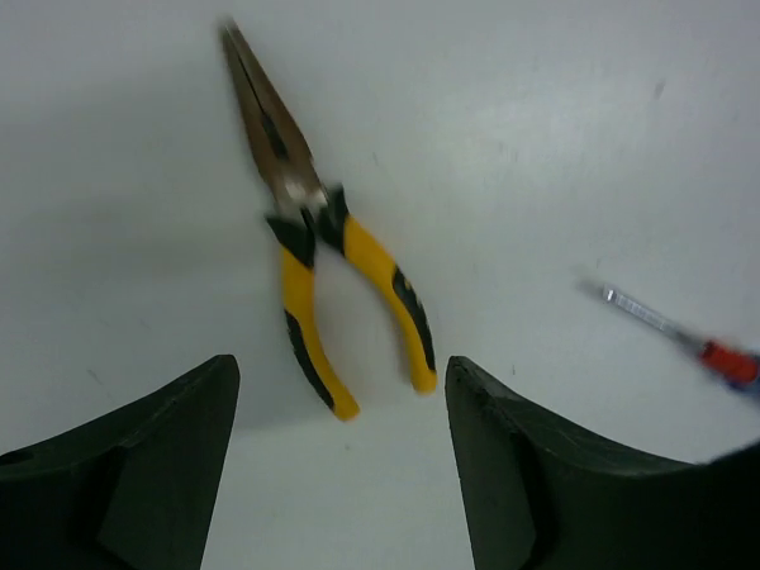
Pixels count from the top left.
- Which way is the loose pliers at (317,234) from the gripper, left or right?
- Left, as far as I can tell.
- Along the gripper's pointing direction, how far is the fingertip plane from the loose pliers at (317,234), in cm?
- Approximately 7.0 cm.
